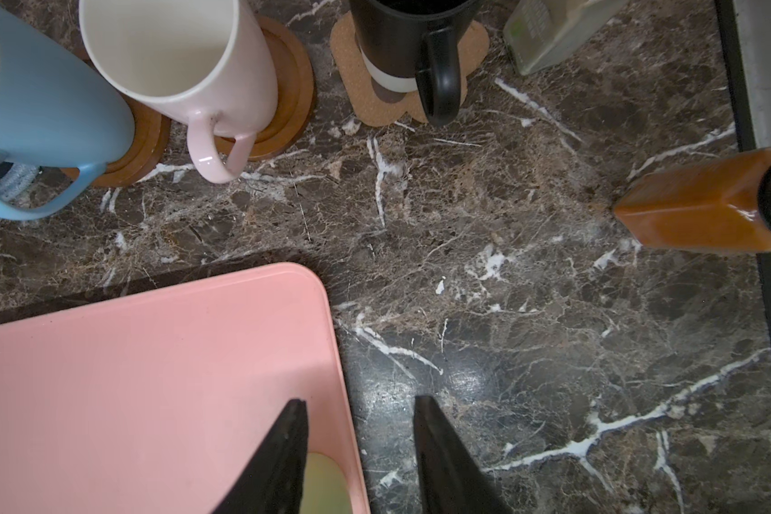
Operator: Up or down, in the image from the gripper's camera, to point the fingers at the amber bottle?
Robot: up
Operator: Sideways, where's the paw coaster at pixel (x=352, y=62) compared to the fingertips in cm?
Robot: 0.4 centimeters to the left
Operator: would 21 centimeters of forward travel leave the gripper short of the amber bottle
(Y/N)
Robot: N
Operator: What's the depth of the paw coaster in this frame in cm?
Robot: 24.9 centimeters
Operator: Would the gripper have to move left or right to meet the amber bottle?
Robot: right
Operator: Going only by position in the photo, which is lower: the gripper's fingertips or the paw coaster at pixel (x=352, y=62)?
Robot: the gripper's fingertips
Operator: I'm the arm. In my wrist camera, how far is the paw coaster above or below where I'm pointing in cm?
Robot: 9.8 centimeters up
